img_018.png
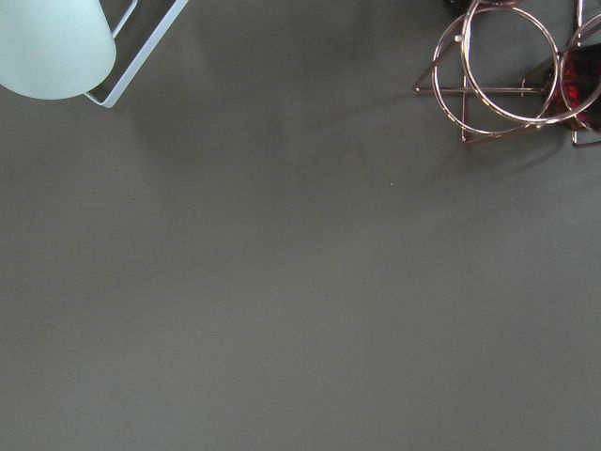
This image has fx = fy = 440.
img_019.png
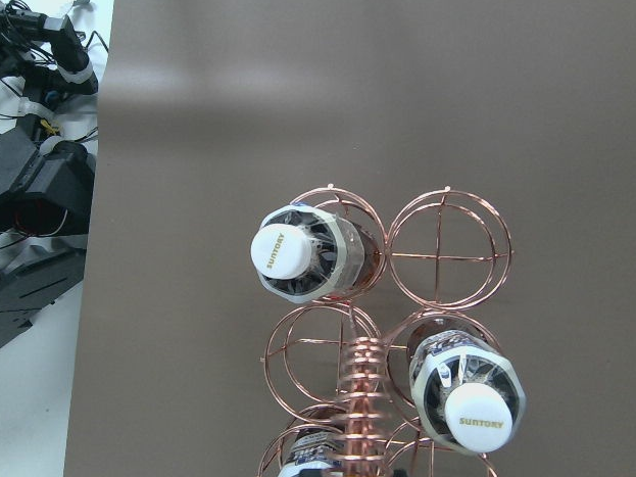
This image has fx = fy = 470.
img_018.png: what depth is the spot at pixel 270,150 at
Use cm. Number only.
36.3
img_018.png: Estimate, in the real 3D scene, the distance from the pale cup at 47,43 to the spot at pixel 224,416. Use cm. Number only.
31.1
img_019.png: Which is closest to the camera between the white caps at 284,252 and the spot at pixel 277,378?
white caps at 284,252
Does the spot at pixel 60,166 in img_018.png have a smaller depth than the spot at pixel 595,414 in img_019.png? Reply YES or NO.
YES.
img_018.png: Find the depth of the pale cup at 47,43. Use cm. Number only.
24.1
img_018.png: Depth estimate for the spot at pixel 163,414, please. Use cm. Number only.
38.3
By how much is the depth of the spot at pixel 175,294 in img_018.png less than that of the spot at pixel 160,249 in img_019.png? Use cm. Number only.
14.3
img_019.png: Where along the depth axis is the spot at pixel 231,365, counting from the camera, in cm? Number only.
50.1
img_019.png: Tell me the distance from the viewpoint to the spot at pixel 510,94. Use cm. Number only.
51.1
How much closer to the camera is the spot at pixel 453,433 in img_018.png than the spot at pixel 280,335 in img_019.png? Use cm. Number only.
12.1
